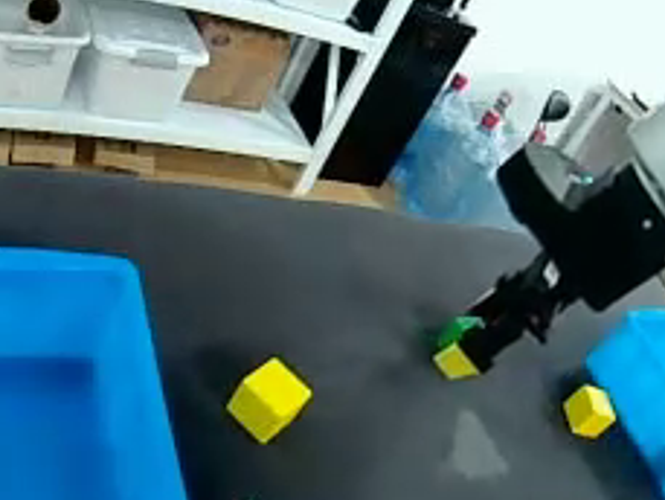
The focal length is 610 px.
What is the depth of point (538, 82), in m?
2.426
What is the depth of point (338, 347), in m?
0.421
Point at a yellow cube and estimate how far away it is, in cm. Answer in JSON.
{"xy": [274, 393], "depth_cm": 33.0}
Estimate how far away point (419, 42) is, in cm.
170.4
